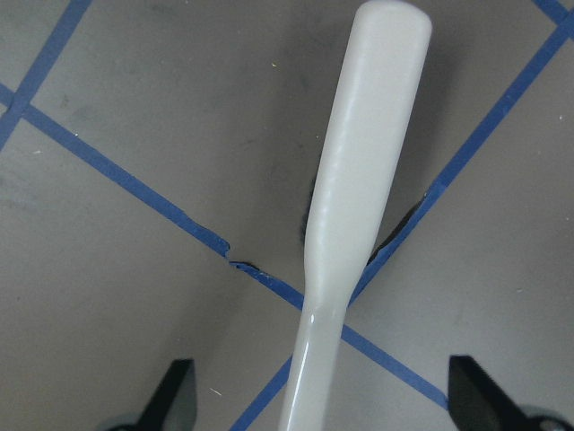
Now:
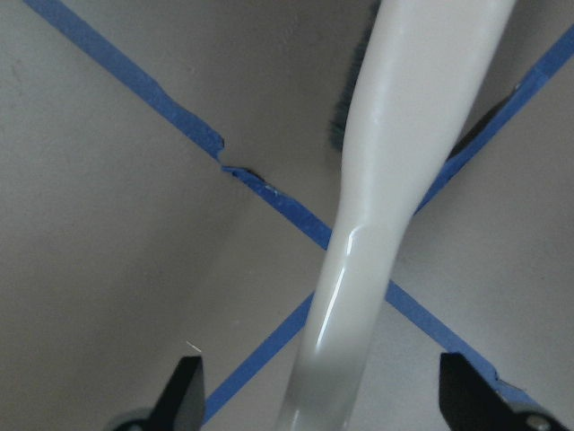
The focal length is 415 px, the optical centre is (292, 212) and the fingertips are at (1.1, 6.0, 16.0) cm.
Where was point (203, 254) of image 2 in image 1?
[219, 324]
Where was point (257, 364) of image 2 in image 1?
[264, 402]
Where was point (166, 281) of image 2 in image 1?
[193, 345]
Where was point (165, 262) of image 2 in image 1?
[192, 332]
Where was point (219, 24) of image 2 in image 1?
[221, 172]
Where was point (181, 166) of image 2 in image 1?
[200, 264]
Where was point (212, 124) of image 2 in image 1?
[220, 234]
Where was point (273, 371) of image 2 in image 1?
[276, 407]
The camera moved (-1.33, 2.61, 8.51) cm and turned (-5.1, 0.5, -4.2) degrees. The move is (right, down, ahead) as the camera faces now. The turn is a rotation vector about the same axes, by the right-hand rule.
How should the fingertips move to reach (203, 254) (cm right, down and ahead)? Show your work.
Match in image 1: (219, 324)
Lens distortion: small
With the camera's turn undone = (219, 324) rotated by (5.1, -0.5, 4.2) degrees = (210, 280)
Parallax in y = 280 - 254 = 26 px
Pixels from centre = 280 - 212 = 68 px
Depth = (focal length * move down - pixels from centre * move ahead) / parallax = (415 * 2.61 - 68 * 8.51) / 26 = (1083.15 - 578.68) / 26 = 504.47 / 26 = 19.4 cm
Right of the camera = (x - centre x) * depth / focal length = (203 - 292) * 19.4 / 415 = -4.2 cm
Down from the camera = (y - centre y) * depth / focal length = (254 - 212) * 19.4 / 415 = 2.0 cm
Offset = (right, down, depth) - fingertips = (-4.2, 2.0, 19.4) - (1.1, 6.0, 16.0) = (-5.3, -4.0, 3.4) cm
Between the fingers? no
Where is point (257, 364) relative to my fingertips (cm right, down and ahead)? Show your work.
Match in image 1: (264, 402)
Lens distortion: small
With the camera's turn undone = (264, 402) rotated by (5.1, -0.5, 4.2) degrees = (249, 357)
Parallax in x = 249 - 257 = -8 px, too small to triangulate
Depth by eye ≈ 22.1 cm
Right of the camera = (x - centre x) * depth / focal length = (257 - 292) * 22.1 / 415 = -1.9 cm
Down from the camera = (y - centre y) * depth / focal length = (364 - 212) * 22.1 / 415 = 8.1 cm
Offset = (right, down, depth) - fingertips = (-1.9, 8.1, 22.1) - (1.1, 6.0, 16.0) = (-3.0, 2.1, 6.1) cm
Between the fingers? no
